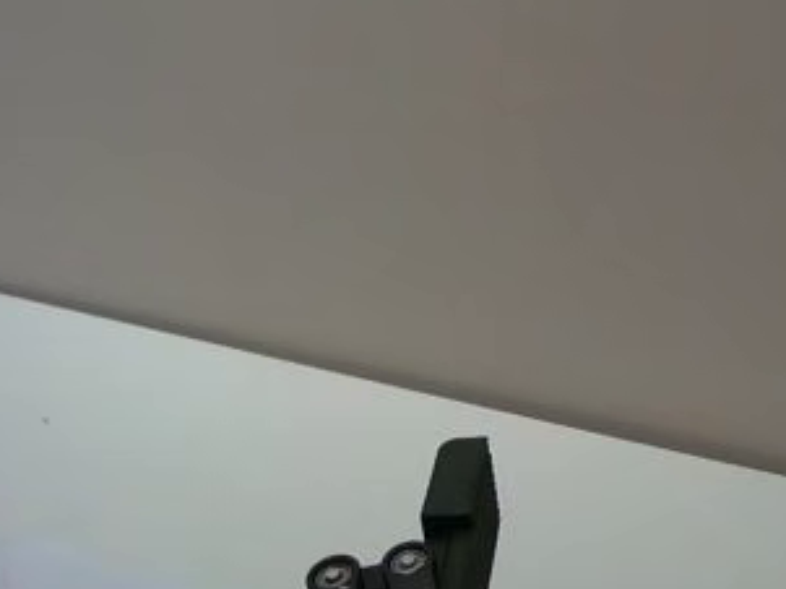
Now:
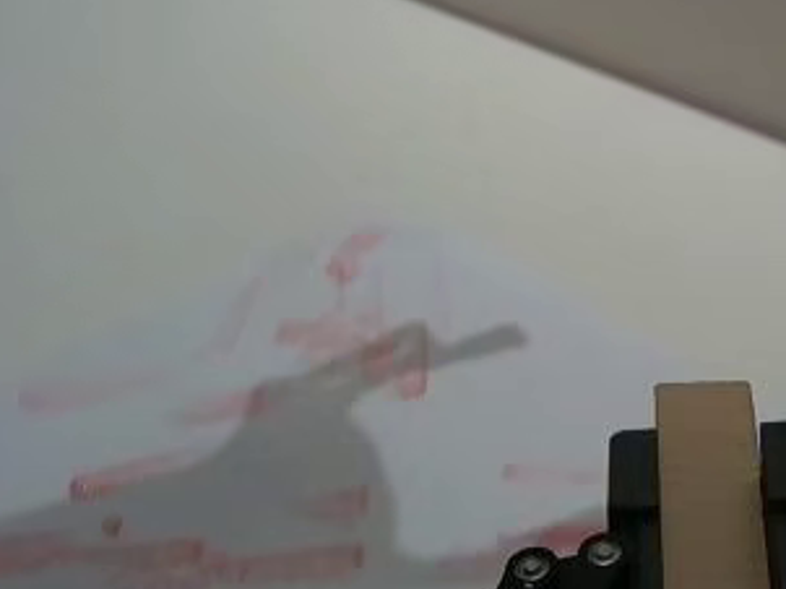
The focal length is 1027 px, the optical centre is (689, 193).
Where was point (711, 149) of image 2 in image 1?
[284, 394]
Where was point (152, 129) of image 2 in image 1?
out of view
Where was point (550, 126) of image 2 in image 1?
[129, 403]
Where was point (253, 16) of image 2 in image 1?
out of view
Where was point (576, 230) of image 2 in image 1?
[147, 503]
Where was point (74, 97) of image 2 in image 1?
out of view
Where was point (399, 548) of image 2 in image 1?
out of view
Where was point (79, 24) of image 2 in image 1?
out of view
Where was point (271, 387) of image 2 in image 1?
out of view
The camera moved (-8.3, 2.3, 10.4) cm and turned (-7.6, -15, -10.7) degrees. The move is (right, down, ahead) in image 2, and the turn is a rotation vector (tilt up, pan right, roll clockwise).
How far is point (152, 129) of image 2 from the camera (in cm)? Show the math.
In image 1: out of view, so can't triangulate
Estimated depth: about 43.3 cm
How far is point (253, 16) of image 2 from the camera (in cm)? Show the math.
In image 1: out of view, so can't triangulate
Estimated depth: about 54.1 cm
